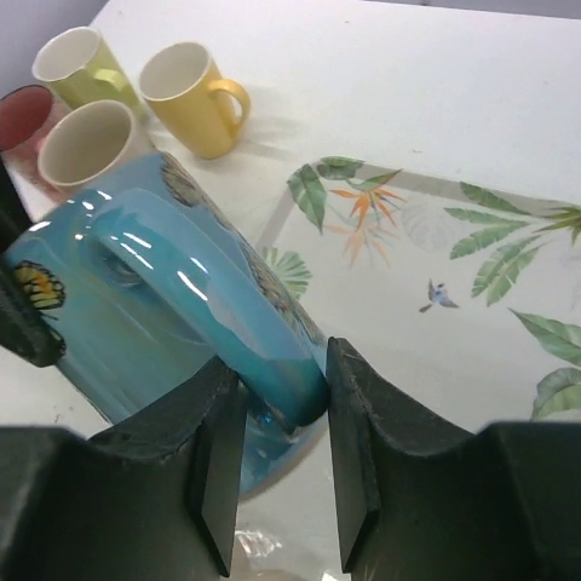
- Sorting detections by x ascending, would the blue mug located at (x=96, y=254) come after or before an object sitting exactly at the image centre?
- before
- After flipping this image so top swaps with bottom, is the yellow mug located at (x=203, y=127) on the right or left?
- left
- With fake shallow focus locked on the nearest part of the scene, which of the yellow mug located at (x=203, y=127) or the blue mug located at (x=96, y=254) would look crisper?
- the blue mug
